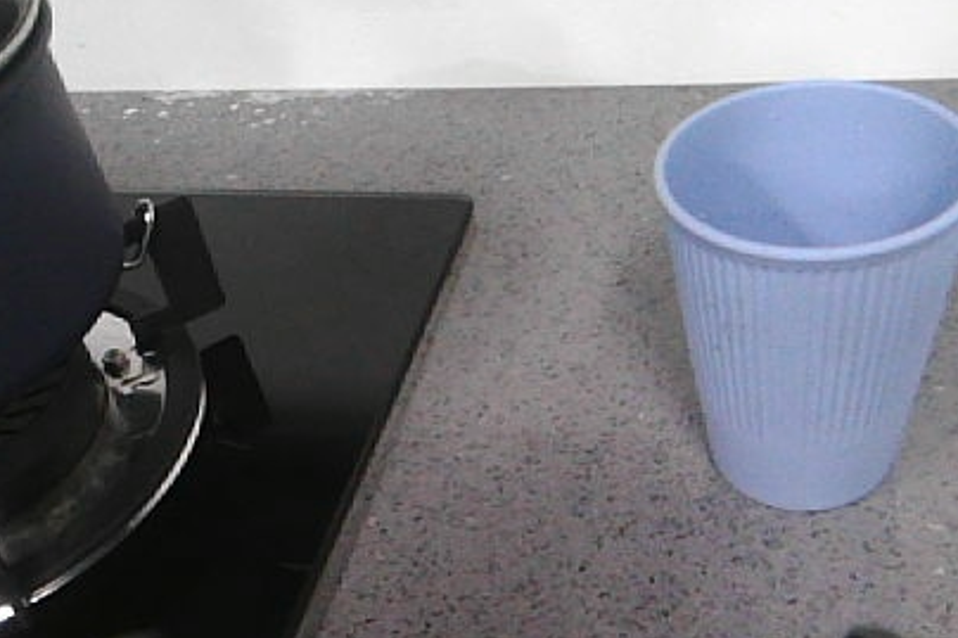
Would a 10 cm gap between the fingers be too small for the cup?
nope
Which way should someone move the cup so it appears centred left-to-right in the photo, with the camera unchanged?
left
